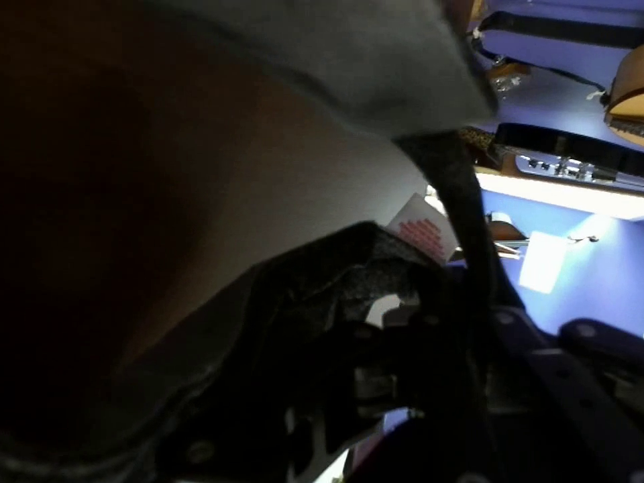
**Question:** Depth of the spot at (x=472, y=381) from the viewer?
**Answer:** 94 millimetres.

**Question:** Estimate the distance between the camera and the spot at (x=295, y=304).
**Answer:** 142 millimetres.

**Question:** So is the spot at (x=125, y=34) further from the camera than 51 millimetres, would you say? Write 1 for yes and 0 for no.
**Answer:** 1

